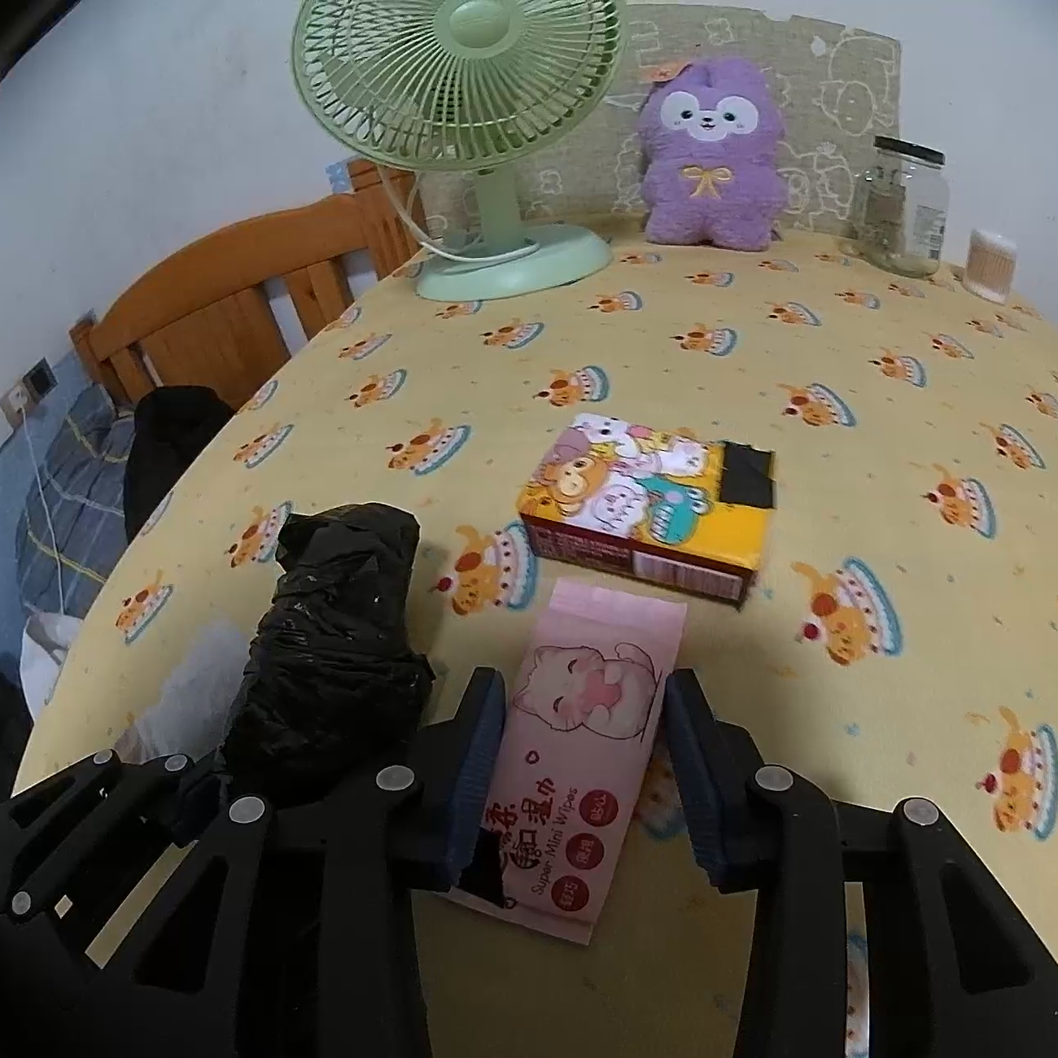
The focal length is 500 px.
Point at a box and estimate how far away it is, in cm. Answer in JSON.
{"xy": [671, 509], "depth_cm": 14.1}
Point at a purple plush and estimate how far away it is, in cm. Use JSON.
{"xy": [693, 155], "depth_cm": 33.3}
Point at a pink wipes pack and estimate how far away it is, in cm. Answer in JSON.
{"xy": [598, 659], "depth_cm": 12.7}
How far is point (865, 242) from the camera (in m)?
0.37
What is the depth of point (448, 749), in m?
0.09
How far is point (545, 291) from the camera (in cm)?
33.8
